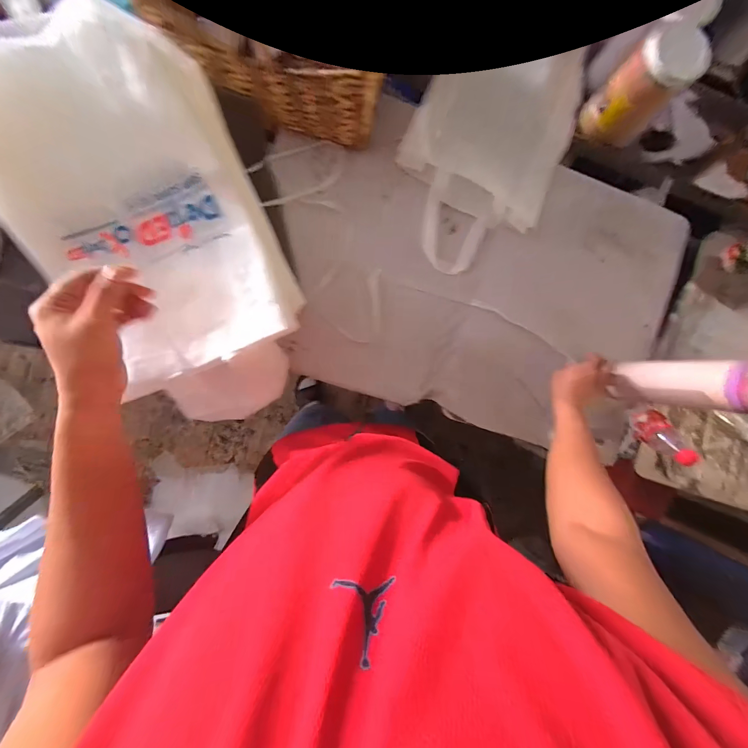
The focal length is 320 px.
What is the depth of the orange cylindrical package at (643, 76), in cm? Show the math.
Edges: (586, 139), (701, 29)
Real size: about 28.0 cm
Apparent size = sqrt((701 - 586)^2 + (139 - 29)^2) = 159 px
Depth = focal length * real size / apparent size = 320 * 28.0 / 159 = 56.4 cm
